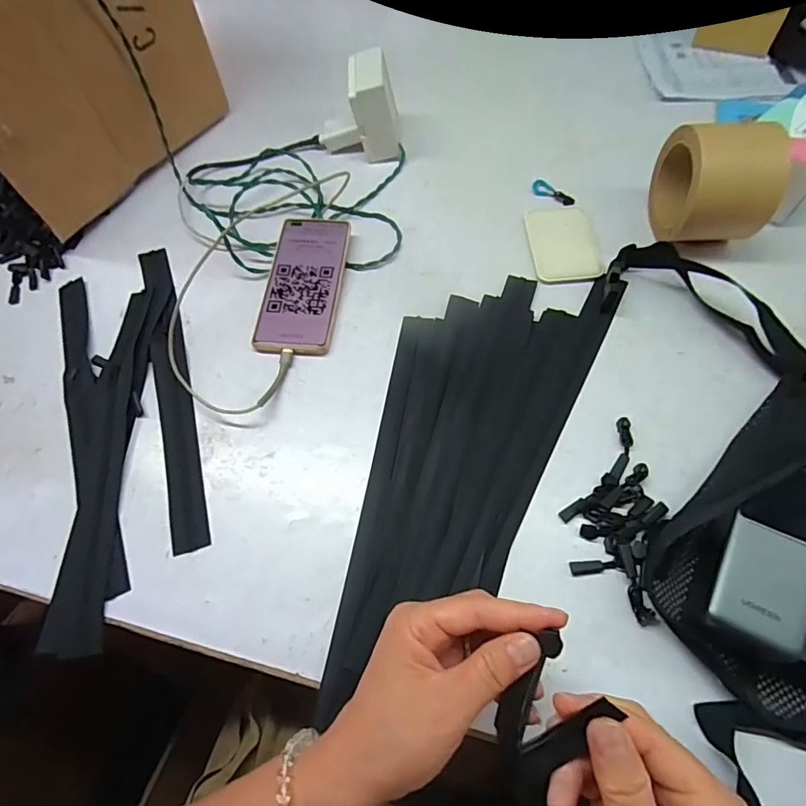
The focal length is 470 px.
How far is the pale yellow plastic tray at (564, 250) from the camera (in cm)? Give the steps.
Endpoints: (555, 208), (572, 282)
Actual size: about 8.2 cm
Apparent size = sqrt((572 - 555)^2 + (282 - 208)^2) = 76 px
Depth = focal length * actual size / apparent size = 470 * 8.2 / 76 = 50.7 cm
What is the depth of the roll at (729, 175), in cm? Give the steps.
Endpoints: (649, 182), (789, 182)
Actual size: about 13.6 cm
Apparent size = 789 - 649 = 140 px
Depth = focal length * actual size / apparent size = 470 * 13.6 / 140 = 45.7 cm
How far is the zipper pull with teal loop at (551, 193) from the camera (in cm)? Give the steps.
Endpoints: (531, 185), (575, 200)
Actual size: about 5.4 cm
Apparent size = sqrt((575 - 531)^2 + (200 - 185)^2) = 46 px
Depth = focal length * actual size / apparent size = 470 * 5.4 / 46 = 55.2 cm
